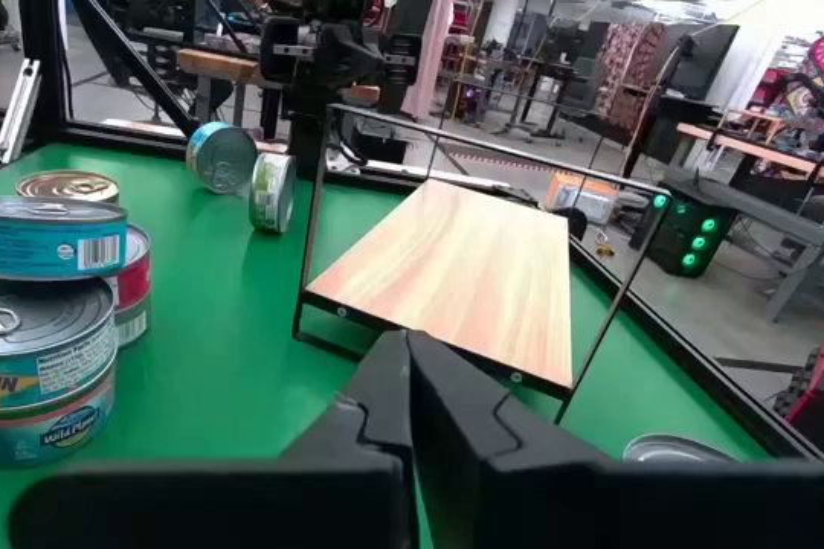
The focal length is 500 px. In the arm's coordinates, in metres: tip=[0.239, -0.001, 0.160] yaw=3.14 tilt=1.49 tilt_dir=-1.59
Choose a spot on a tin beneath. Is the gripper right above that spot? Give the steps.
Tin beneath: at (20, 436)
Spot straight below the gripper: below the image
Gap right in the image ≈ -0.146 m
Gap up in the image ≈ 0.091 m
Image right, in the arm's axes = (cos(yaw), sin(yaw)) = (cos(3.14), sin(3.14)) = (-1.000, 0.002)
Image up, in the arm's axes = (-sin(yaw), cos(yaw)) = (-0.002, -1.000)
Move = gap right × image right + gap up × image up = -0.146 × (-1.000, 0.002) + 0.091 × (-0.002, -1.000) = (0.146, -0.091) m
New position = tip + move = (0.239, -0.001) + (0.146, -0.091) = (0.385, -0.092) m
Distance to move = √(0.146² + (-0.091)²) = 0.172 m
Lined up (within 0.02 m)? 0.172 ≥ 0.02, so no
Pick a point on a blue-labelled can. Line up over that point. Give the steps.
Blue-labelled can: at (37, 237)
Spot straight below the gripper: below the image
Gap right in the image ≈ -0.152 m
Gap up in the image ≈ 0.129 m
Image right, in the arm's axes = (cos(yaw), sin(yaw)) = (cos(3.14), sin(3.14)) = (-1.000, 0.002)
Image up, in the arm's axes = (-sin(yaw), cos(yaw)) = (-0.002, -1.000)
Move = gap right × image right + gap up × image up = -0.152 × (-1.000, 0.002) + 0.129 × (-0.002, -1.000) = (0.152, -0.129) m
New position = tip + move = (0.239, -0.001) + (0.152, -0.129) = (0.391, -0.130) m
Distance to move = √(0.152² + (-0.129)²) = 0.199 m
Lined up before moving (within 0.02 m)? 0.199 ≥ 0.02, so no
